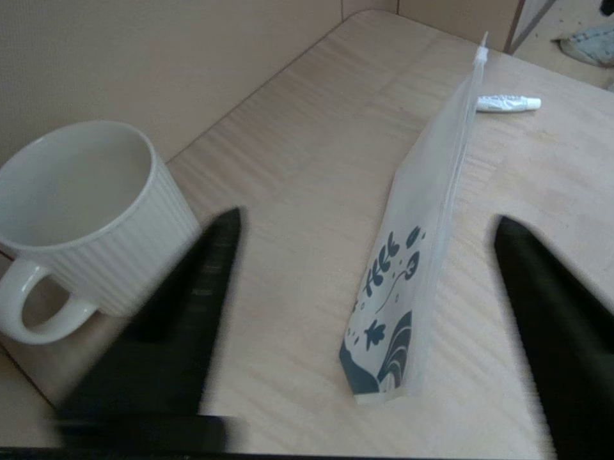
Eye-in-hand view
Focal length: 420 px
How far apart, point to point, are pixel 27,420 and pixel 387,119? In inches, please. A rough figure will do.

It comes to 13 inches.

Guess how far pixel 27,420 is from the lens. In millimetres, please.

Looks like 256 millimetres.

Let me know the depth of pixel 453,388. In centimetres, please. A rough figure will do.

I'd say 24 centimetres.

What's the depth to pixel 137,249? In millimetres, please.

It's about 237 millimetres away.

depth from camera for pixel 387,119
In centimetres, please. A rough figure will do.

37 centimetres or so.

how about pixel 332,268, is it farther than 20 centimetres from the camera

yes

